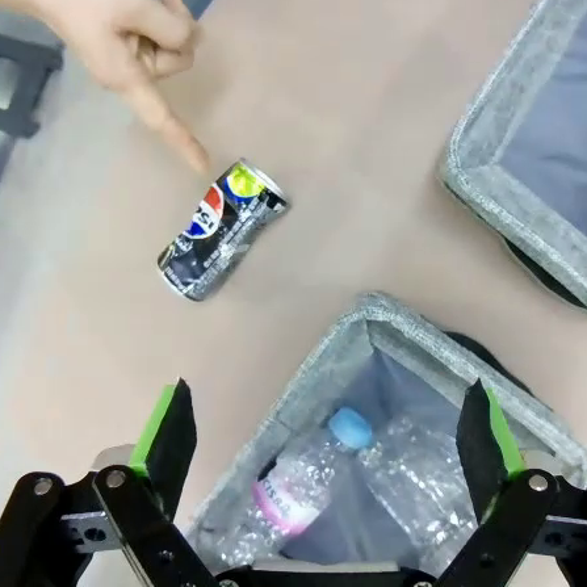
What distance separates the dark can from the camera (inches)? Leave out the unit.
14.3
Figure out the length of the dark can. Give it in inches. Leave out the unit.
4.6
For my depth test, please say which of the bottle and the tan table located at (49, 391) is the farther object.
tan table
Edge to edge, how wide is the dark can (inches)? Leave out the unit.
2.0
